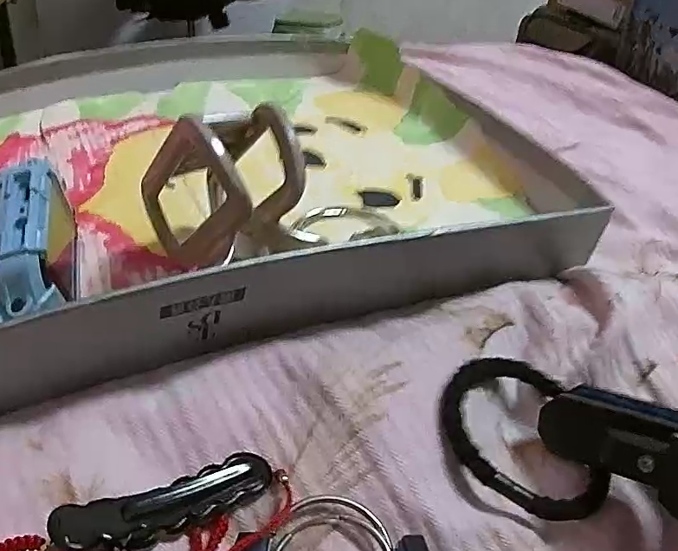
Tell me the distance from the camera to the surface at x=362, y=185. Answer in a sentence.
It's 245 mm away.
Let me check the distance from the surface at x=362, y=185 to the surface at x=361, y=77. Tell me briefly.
Straight line: 155 mm.
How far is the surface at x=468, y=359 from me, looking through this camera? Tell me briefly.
About 156 mm.
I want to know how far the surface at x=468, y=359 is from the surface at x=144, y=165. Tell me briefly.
Around 173 mm.
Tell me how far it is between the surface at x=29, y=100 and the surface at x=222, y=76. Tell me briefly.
Just about 127 mm.
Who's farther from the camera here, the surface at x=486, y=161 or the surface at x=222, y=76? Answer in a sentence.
The farther one is the surface at x=222, y=76.
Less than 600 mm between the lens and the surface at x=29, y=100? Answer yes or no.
Yes.
